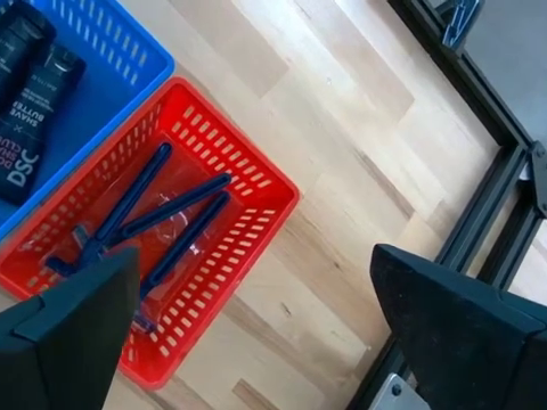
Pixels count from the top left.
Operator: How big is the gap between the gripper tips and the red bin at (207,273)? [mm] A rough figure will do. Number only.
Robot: 155
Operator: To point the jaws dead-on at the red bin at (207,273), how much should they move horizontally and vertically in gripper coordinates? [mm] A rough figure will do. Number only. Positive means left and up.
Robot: +27, -80
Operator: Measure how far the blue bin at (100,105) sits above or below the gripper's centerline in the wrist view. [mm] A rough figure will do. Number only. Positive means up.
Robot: +30
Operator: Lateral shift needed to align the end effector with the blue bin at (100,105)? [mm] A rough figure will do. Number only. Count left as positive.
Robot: +102
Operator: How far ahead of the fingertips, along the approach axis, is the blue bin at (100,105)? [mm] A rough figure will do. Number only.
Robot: 173
